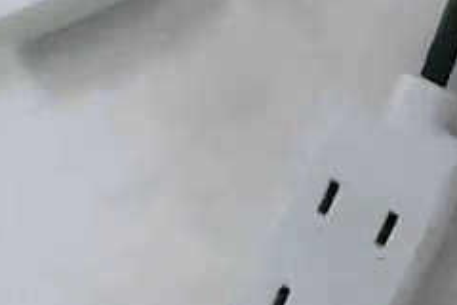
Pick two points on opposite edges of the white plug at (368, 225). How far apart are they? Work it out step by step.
True size ≈ 2.9 cm
Opposite edges: (295, 192), (433, 254)
Size in pixels = √((433 − 295)² + (254 − 192)²) = 151 px
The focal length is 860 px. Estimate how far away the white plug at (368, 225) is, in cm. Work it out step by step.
Distance from the camera = focal length × true size / size in pixels = 860 × 2.9 / 151 = 16.5 cm
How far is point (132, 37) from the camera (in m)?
0.19
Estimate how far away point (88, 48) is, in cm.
19.5
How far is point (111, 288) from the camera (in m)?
0.20
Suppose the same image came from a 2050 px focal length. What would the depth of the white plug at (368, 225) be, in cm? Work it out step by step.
Distance from the camera = focal length × true size / size in pixels = 2050 × 2.9 / 151 = 39.4 cm
